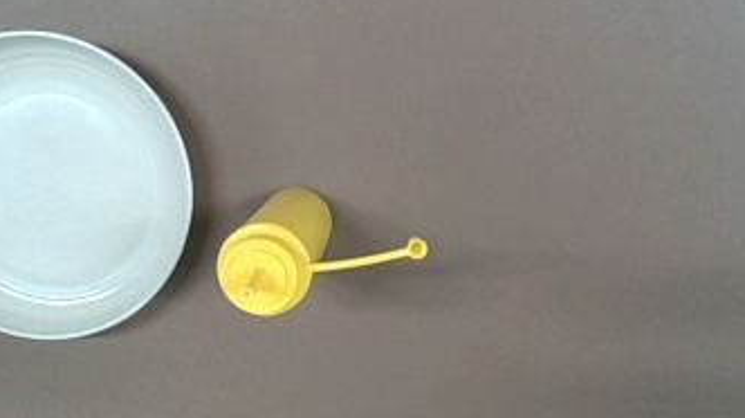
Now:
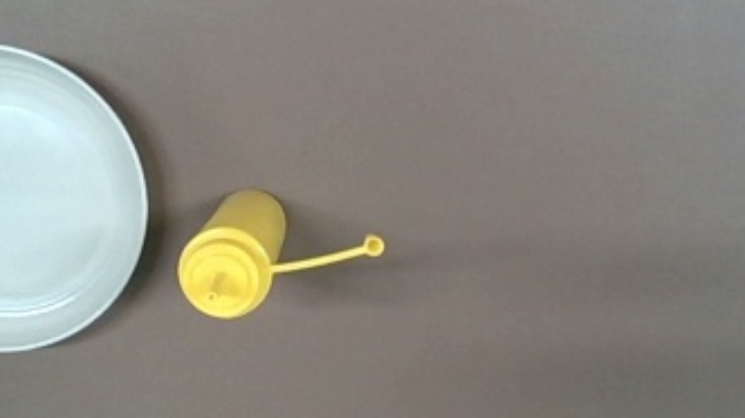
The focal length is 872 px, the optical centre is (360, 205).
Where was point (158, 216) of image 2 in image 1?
[203, 210]
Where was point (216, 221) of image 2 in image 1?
[258, 217]
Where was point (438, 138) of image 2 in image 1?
[491, 142]
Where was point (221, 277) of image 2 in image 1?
[258, 273]
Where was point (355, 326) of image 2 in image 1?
[398, 332]
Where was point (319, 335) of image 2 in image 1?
[361, 339]
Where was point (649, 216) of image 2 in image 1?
[710, 232]
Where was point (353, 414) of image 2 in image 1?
out of view
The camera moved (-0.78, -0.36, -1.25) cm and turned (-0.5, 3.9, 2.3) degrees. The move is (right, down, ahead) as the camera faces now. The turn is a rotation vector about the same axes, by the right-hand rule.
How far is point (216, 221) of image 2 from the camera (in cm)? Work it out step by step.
In image 1: (258, 217)
Lens distortion: small
Without the rotation = (258, 217) rotated by (0.5, -3.9, -2.3) degrees = (198, 215)
Shift in x = 198 − 216 = -18 px
Pixels from centre = 198 − 360 = -162 px
Depth = (focal length × move right − pixels from centre × move ahead) / shift = (872 × (-0.78) − (-162) × (-1.25)) / (-18) = (-680.16 − 202.5) / (-18) = -882.66 / (-18) = 49.0 cm
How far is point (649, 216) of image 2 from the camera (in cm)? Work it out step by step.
In image 1: (710, 232)
Lens distortion: small
Without the rotation = (710, 232) rotated by (0.5, -3.9, -2.3) degrees = (643, 211)
Shift in x = 643 − 649 = -6 px, too small to triangulate
Depth ≈ 59.0 cm
